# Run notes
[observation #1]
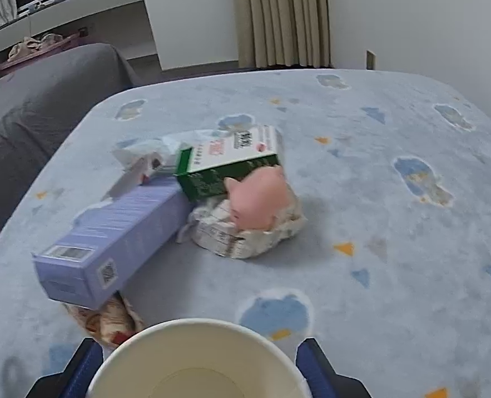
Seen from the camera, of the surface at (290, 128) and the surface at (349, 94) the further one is the surface at (349, 94).
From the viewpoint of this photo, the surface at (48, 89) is 0.814 meters away.
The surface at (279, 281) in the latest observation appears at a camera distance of 0.238 meters.
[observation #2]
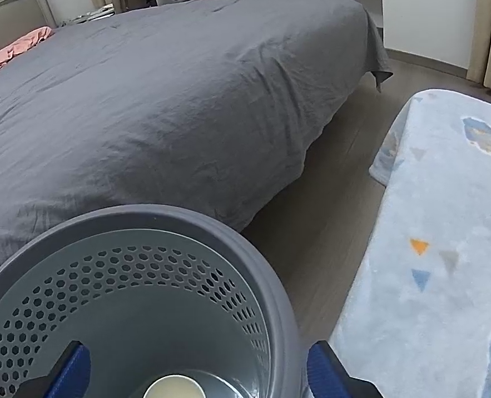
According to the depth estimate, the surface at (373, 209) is 0.924 meters from the camera.
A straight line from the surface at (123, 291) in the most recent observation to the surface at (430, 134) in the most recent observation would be 0.373 meters long.
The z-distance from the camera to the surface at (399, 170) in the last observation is 0.298 meters.
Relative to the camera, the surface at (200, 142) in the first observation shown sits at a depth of 0.298 meters.
